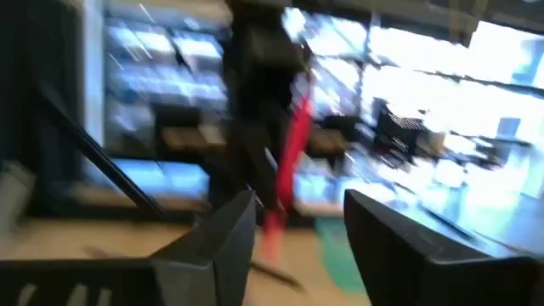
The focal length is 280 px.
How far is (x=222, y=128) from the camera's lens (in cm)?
24.7

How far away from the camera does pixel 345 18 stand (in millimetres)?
3341

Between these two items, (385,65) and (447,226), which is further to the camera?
(385,65)

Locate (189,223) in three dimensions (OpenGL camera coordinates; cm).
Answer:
(-18.0, -14.3, -56.3)

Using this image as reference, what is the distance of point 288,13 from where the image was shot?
0.862ft

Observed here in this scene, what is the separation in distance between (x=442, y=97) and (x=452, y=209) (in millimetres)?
1439

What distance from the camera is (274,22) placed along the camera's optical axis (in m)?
0.266

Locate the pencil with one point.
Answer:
(293, 144)

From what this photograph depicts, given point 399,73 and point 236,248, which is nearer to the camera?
point 236,248

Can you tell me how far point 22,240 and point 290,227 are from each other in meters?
0.478

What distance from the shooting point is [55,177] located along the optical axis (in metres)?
0.521

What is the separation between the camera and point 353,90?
3.528m

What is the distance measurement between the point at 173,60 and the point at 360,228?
3.115m

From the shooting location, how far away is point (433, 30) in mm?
3371

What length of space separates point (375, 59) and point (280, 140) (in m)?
3.619

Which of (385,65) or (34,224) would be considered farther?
(385,65)

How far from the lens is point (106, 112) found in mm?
2835

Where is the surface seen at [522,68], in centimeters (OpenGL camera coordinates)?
(311.4, 107.8, -345.2)
